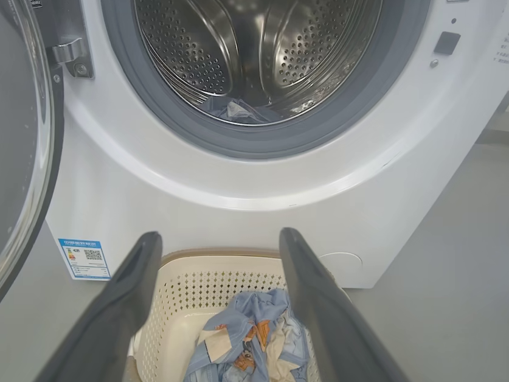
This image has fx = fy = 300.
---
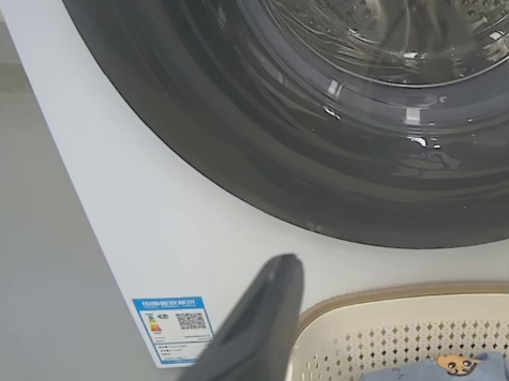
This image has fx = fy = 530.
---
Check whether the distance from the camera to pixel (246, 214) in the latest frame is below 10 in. no
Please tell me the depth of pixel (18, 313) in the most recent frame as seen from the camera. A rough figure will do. 30 in
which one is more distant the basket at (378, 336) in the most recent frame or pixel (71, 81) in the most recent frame the basket at (378, 336) in the most recent frame
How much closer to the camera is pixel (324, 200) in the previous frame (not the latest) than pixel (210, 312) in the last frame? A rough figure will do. 5 in
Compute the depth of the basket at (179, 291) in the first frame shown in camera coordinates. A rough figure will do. 19 in
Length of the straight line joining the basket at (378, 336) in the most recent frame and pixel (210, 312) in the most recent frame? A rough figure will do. 7 in
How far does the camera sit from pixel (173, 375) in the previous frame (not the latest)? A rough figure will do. 17 in
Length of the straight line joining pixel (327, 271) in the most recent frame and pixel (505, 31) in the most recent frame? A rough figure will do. 11 in
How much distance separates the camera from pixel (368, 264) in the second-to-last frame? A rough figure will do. 22 in
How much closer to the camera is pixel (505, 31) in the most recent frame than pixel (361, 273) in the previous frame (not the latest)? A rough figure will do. 7 in
